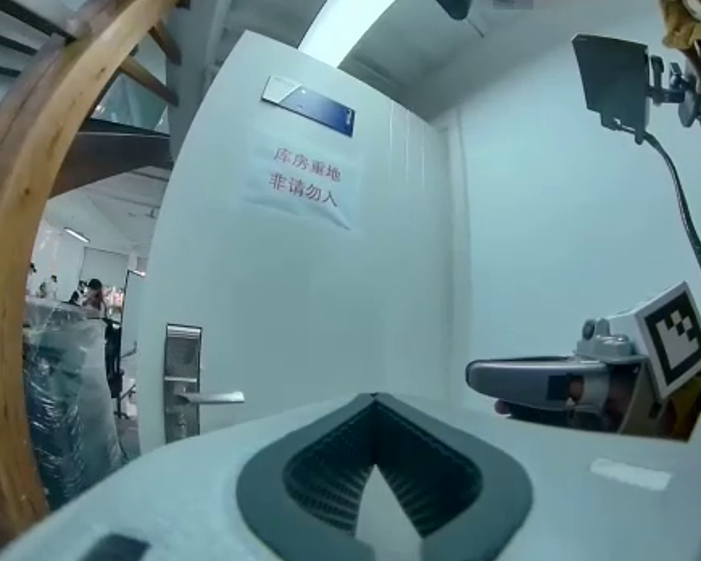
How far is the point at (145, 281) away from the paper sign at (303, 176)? 0.42 meters
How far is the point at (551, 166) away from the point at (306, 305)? 0.81 meters
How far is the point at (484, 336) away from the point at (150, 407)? 0.89 meters
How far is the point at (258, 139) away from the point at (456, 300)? 0.78 meters
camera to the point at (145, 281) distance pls 0.39 meters
